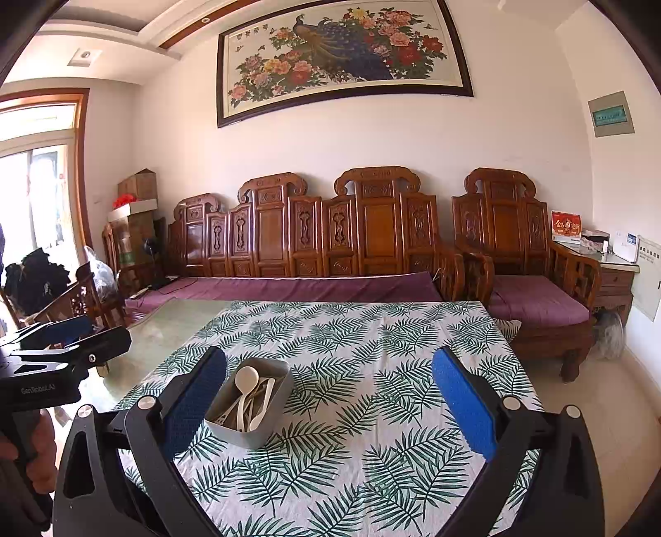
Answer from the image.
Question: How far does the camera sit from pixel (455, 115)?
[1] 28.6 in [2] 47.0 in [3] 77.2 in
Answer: 2

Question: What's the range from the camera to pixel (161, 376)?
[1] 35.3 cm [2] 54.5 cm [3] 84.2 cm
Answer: 2

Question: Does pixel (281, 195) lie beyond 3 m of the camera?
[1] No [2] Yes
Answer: 1

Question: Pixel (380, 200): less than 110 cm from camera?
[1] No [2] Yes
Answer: 1

